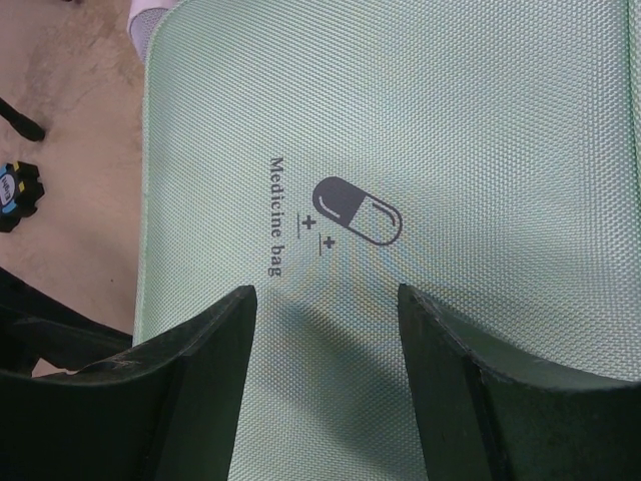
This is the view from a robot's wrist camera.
Tell me the distance between the camera and pixel <367, 219>. Tell me briefly.
Answer:
About 15.7cm from the camera.
Estimate how far from the lens pixel <375, 34> is. Tell me briefly.
Answer:
Maybe 16.3cm.
is pixel <495, 55> closer than 6.2cm to the camera
Answer:
no
the depth at pixel <419, 108>? Tell me briefly.
Answer:
It's about 15.4cm away.
Depth estimate for pixel <589, 65>, please. Tell me briefly.
Answer:
13.3cm.
Between pixel <367, 219> and pixel <495, 55>, what's the distance? Tell me briefly.
Answer:
It's about 7.7cm.
